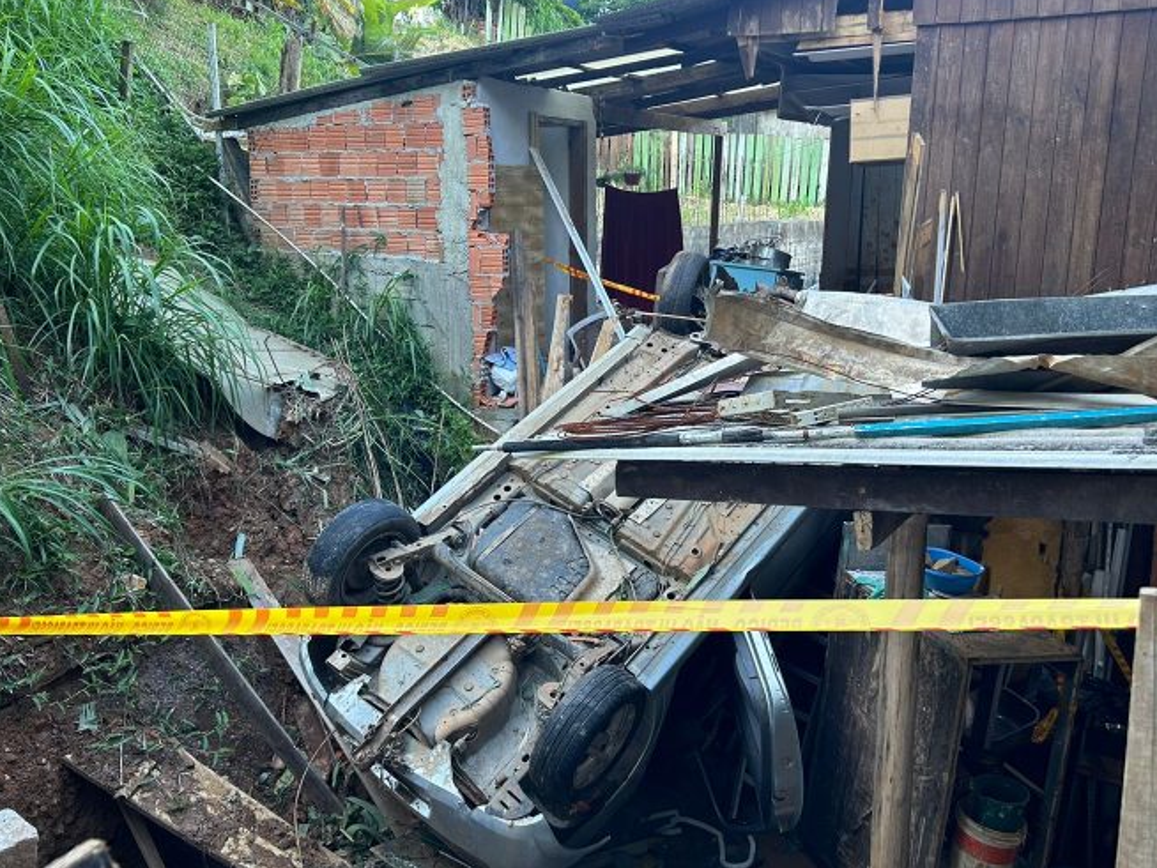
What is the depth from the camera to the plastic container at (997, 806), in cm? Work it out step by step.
Edges: (965, 803), (1028, 803)
Actual span across the view: about 26.7 cm
Span in the image = 1028 - 965 = 63 px
Focal length: about 910 px
Distance = focal length * actual span / span in the image = 910 * 26.7 / 63 = 385.7 cm
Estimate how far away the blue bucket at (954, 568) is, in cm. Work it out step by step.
Edges: (924, 571), (985, 571)
Actual span across the view: about 29.0 cm
Span in the image = 985 - 924 = 61 px
Distance = focal length * actual span / span in the image = 910 * 29.0 / 61 = 432.6 cm
